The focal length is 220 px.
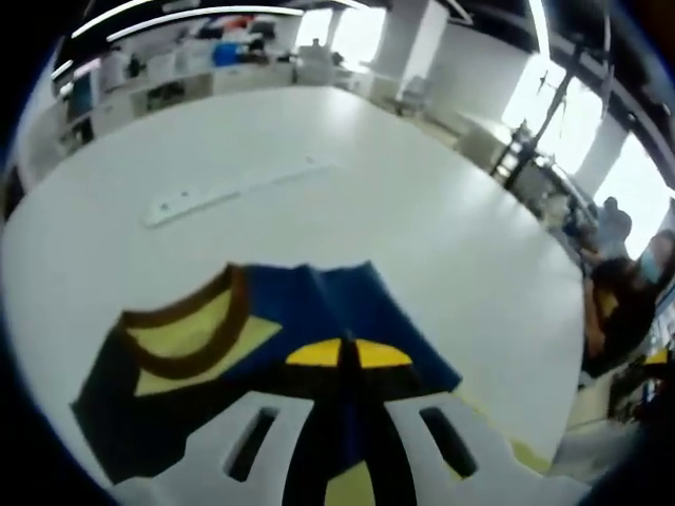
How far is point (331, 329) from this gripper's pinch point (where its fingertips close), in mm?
51

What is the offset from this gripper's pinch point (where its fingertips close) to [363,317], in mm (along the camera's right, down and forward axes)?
(17, 10, 59)

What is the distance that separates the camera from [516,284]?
0.864 ft

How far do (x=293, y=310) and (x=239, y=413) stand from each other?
128mm

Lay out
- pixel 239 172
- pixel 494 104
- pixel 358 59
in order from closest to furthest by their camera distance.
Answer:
pixel 239 172 < pixel 494 104 < pixel 358 59

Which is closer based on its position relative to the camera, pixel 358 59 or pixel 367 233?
pixel 367 233

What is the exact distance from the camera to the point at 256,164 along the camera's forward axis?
0.306m

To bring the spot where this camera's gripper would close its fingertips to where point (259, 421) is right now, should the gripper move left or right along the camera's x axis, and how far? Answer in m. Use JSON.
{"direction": "left", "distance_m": 0.024}

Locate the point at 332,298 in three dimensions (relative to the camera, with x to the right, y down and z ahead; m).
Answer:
(-0.011, 0.046, 0.191)

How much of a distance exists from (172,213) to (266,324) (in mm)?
187

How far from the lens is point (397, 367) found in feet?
0.262

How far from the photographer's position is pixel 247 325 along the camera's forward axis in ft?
0.522

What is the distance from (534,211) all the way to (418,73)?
3264 millimetres

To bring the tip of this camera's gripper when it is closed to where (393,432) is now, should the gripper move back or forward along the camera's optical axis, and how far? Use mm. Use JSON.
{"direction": "back", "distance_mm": 79}

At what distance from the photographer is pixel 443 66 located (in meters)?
3.092

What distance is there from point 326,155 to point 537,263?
1.474ft

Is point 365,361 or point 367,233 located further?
point 367,233

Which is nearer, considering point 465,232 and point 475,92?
point 465,232

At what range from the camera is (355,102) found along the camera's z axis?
682 millimetres

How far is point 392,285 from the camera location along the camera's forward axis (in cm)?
22.2

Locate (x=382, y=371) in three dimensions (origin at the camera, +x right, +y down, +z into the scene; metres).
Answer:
(0.014, 0.049, 0.077)

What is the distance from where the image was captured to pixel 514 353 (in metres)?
0.187

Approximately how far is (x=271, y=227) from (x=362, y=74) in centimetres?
272.4

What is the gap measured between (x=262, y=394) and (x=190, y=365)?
11.8cm

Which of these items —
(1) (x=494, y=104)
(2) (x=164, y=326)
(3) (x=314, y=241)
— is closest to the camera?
(2) (x=164, y=326)

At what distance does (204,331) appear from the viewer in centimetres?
14.5

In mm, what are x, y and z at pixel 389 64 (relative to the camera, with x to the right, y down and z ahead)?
(798, -3287, 3044)
